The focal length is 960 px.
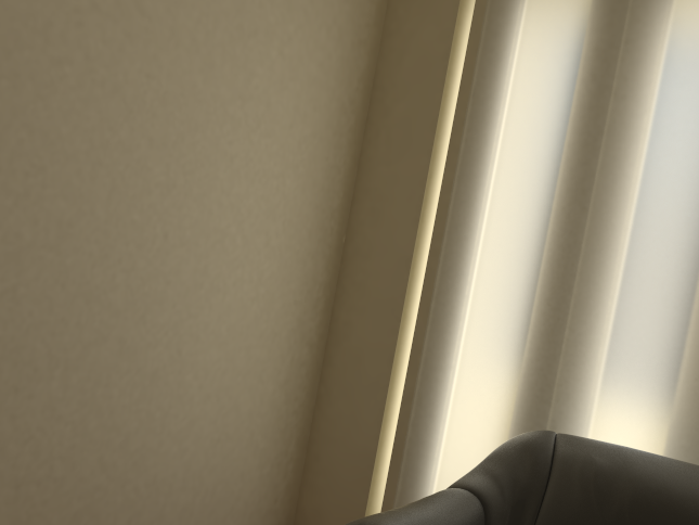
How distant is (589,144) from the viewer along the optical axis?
337 cm

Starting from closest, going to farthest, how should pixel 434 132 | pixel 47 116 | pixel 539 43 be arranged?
pixel 47 116 < pixel 539 43 < pixel 434 132

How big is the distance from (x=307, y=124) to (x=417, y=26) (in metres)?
0.62

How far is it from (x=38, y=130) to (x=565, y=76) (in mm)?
1820

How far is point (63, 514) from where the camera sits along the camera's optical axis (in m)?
3.13

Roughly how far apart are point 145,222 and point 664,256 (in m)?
1.72

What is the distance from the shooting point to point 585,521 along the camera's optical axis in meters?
2.88

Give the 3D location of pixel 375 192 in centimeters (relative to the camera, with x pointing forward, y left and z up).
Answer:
(394, -11, 29)

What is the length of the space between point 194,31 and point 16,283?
1006mm

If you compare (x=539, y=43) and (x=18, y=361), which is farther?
(x=539, y=43)

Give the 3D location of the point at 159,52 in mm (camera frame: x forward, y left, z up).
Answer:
(3072, 608, 673)

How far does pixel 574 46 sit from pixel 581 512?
1611mm

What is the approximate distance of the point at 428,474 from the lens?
3699mm

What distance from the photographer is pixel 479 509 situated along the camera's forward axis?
2979 millimetres

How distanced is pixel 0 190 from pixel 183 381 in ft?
3.38

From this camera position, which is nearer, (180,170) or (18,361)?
(18,361)

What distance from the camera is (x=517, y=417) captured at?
137 inches

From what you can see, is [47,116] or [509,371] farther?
[509,371]

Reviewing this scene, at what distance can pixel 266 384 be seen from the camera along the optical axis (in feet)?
12.5

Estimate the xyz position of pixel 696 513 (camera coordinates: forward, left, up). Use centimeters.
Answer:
(272, -98, -71)

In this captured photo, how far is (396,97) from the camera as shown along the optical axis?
3897 mm

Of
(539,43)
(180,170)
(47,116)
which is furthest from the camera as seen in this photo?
(539,43)

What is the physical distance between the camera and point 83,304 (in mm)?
3029
